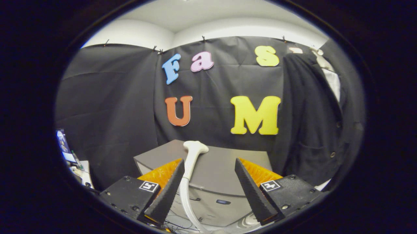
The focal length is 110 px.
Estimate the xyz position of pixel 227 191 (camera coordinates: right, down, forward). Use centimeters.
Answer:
(4.1, 20.8, 19.6)

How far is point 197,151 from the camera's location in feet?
1.26

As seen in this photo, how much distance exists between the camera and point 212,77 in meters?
0.79

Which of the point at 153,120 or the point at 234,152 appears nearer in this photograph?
the point at 234,152

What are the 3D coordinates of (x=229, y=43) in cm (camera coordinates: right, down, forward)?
(16.4, -79.5, 69.3)

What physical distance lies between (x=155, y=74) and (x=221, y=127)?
3.277ft

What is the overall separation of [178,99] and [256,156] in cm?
83.4

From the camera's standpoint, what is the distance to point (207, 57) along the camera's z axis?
30.64 inches

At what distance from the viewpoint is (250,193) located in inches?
2.81

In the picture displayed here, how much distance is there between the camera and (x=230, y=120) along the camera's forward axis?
0.79 meters

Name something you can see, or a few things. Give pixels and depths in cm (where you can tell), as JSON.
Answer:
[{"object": "grey box-shaped cabinet", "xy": [221, 165], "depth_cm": 33.4}, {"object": "dark coat", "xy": [313, 123]}, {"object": "white garment", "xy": [332, 77]}, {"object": "lit screen", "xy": [63, 144]}]

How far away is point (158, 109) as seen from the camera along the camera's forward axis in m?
0.98

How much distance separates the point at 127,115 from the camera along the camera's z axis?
2.392 ft

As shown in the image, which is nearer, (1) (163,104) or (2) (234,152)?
(2) (234,152)

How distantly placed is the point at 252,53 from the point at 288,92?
0.66 metres

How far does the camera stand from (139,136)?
837 mm

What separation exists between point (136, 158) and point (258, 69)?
0.98 metres

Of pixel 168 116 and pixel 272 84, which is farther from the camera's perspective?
pixel 168 116
